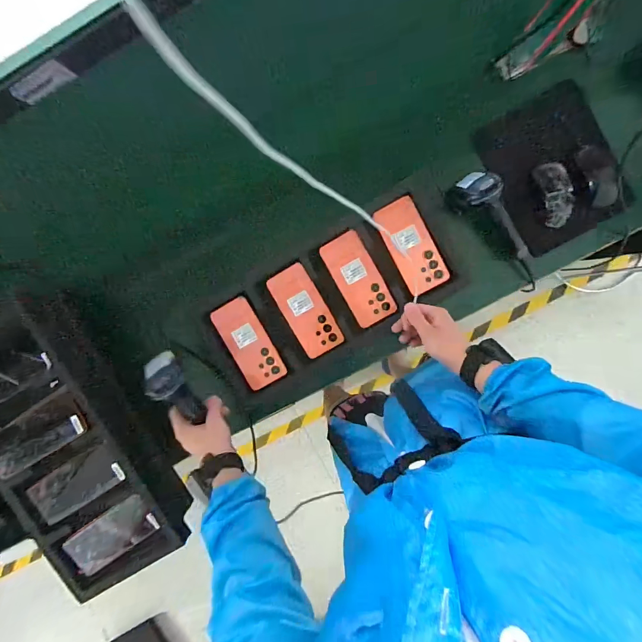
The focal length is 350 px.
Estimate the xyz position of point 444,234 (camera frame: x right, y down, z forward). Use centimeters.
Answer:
(22.7, -15.9, 65.4)

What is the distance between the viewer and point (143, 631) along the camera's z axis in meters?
1.735

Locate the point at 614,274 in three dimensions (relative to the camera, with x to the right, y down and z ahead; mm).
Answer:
(1178, -187, 1424)

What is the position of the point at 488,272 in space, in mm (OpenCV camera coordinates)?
(313, -90, 662)

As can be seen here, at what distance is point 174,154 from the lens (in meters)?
0.559

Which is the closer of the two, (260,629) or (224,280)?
(260,629)

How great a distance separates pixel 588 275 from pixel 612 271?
0.093 metres

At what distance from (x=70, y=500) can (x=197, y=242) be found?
52.3cm

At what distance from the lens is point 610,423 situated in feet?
1.177

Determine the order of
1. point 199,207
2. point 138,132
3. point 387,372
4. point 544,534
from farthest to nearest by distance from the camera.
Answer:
point 387,372
point 199,207
point 138,132
point 544,534

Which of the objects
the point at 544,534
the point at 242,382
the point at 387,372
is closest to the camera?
the point at 544,534

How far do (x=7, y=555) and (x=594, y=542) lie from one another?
253.5 centimetres

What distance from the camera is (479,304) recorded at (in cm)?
66.9

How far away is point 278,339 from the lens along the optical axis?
69.3 centimetres

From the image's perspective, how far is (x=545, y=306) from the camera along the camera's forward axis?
147.5 centimetres

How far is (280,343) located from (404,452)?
1.014 ft

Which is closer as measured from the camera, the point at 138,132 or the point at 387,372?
the point at 138,132

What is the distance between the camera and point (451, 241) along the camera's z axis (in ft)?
2.148

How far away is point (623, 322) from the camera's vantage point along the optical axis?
1.458 m

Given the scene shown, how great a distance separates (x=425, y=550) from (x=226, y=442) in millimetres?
379

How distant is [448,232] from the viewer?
0.652 m

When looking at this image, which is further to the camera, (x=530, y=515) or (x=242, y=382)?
(x=242, y=382)

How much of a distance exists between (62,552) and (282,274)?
643mm
